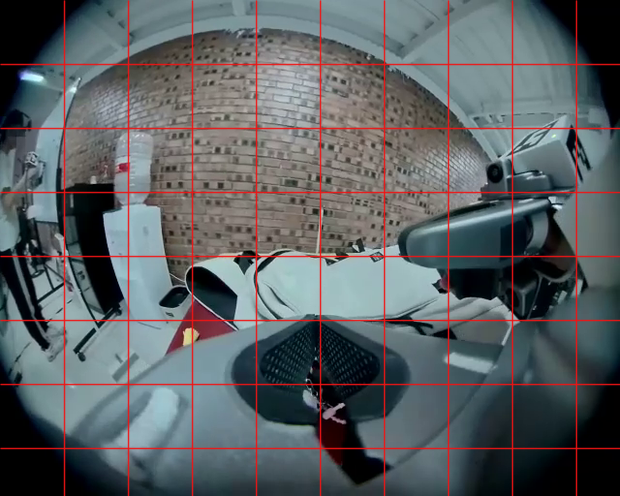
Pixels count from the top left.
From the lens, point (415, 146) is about 42 in away.
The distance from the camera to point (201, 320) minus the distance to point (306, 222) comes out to -35 in.
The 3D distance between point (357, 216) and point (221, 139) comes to 46 in.
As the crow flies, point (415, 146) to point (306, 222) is 50 in.
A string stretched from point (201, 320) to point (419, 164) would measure 70 in.
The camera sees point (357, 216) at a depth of 46 in.
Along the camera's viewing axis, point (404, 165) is 43 in out.
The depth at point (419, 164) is 45 in.
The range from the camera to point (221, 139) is 30 in.
